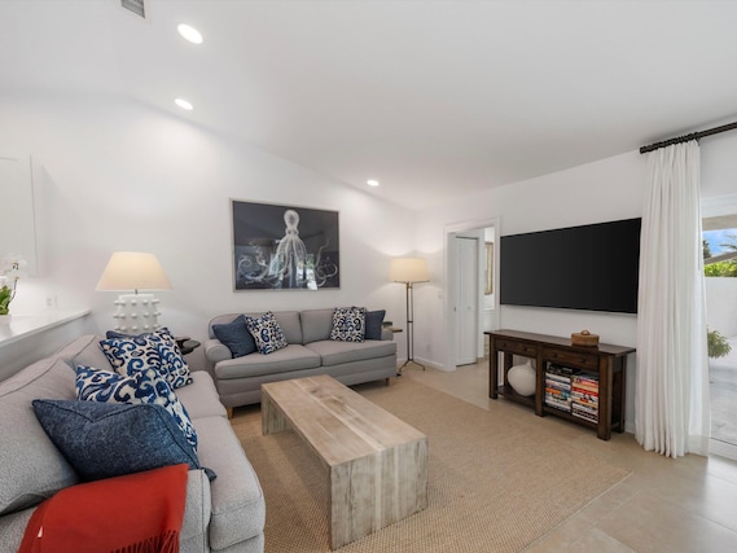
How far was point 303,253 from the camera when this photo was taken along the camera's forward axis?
4413mm

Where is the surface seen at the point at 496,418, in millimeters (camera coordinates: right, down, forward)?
(1164, 1283, 3046)

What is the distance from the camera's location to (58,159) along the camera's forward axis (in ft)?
11.0

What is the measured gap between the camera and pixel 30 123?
128 inches

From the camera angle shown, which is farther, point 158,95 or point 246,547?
point 158,95

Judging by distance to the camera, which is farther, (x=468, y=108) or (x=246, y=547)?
(x=468, y=108)

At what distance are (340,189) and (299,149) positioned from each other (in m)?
0.87

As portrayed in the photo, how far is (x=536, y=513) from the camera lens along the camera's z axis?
6.02ft

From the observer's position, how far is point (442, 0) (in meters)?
1.76

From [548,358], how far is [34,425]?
3.26 m

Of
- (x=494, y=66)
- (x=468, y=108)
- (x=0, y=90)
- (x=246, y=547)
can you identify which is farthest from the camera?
(x=0, y=90)

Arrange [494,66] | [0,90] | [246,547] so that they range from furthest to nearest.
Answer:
[0,90]
[494,66]
[246,547]

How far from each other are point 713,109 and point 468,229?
2.46 m

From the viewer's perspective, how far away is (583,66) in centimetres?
199

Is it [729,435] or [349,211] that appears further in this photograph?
[349,211]

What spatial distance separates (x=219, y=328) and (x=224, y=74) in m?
2.28

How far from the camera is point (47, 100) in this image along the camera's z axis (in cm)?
331

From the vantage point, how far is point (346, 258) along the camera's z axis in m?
4.72

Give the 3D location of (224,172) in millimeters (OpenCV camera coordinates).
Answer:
(-1634, -1189, 4013)

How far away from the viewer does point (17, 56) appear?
9.27 ft

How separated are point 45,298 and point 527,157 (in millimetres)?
4652

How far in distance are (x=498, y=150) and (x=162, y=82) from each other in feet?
10.1

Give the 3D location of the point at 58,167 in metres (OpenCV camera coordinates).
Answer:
(-2.89, -1.02, 3.35)
